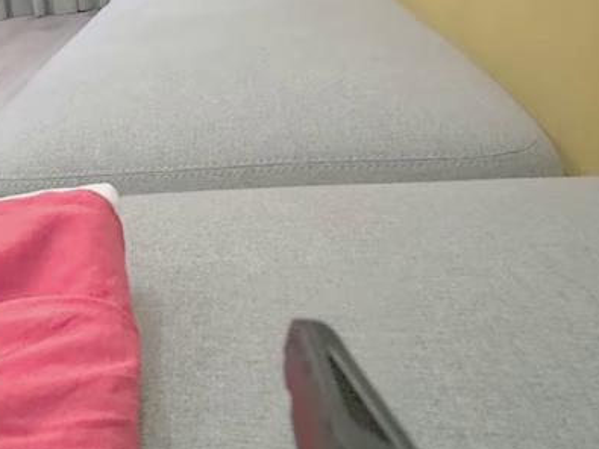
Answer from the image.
I'd like to know the distance between the surface at (369, 21) and the surface at (203, 316). In millimeters, please.
798
Report the depth value at the surface at (564, 279). In millimeters, please.
366
How far from the surface at (175, 379) is the surface at (147, 172) (millimeters)?
382
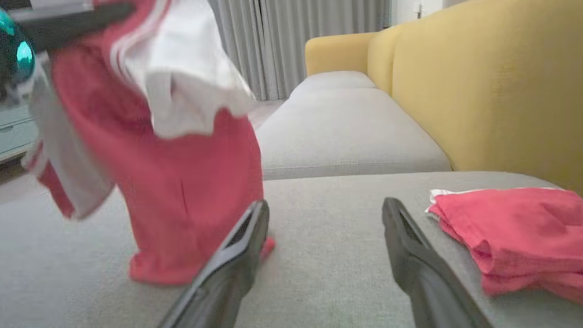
I'd like to know the distance between the surface at (13, 185) and the surface at (372, 70). In millimeters, please.
2476
Report the depth value at the surface at (457, 201). In millimeters, please.
289
How far from the surface at (336, 126) is the surface at (99, 277) (millimeters)?
642
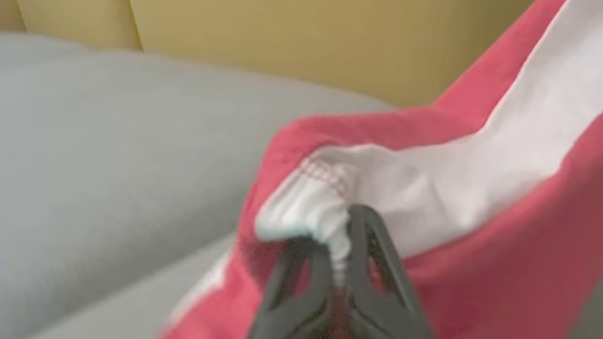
I'd like to know the distance between the surface at (117, 62) and the surface at (435, 66). In millimeters, please.
766
Report the depth value at the surface at (74, 99). In millimeters, please.
918
How far from the surface at (46, 101) is the surface at (280, 67) (millimeters)?
399
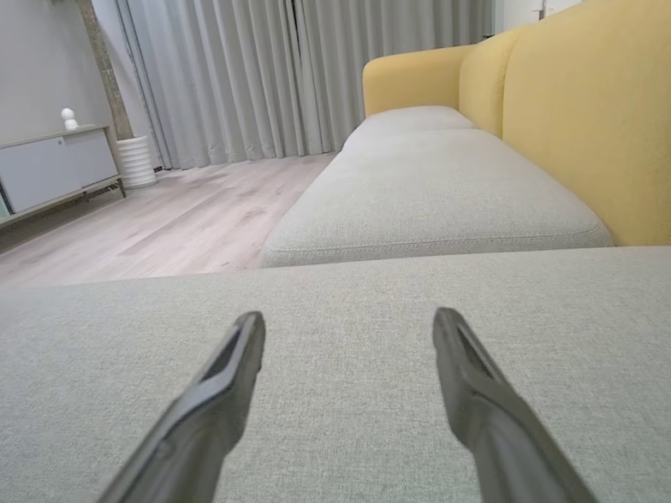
I'd like to know the distance between the surface at (215, 174) and the surface at (645, 36). In millimeters, please.
3228
Report the depth value at the surface at (215, 174). In millimeters, please.
3477
How far from the surface at (573, 411) is the surface at (317, 78) (millimeters)?
3727
